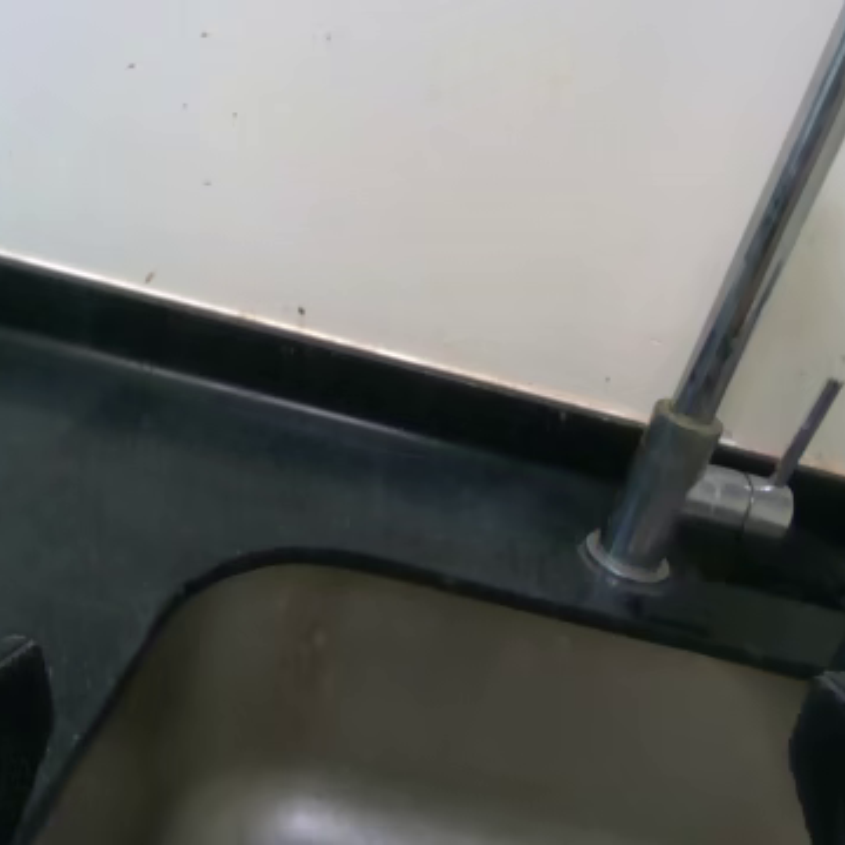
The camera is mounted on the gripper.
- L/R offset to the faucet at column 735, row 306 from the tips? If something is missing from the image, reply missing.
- 143 millimeters to the right
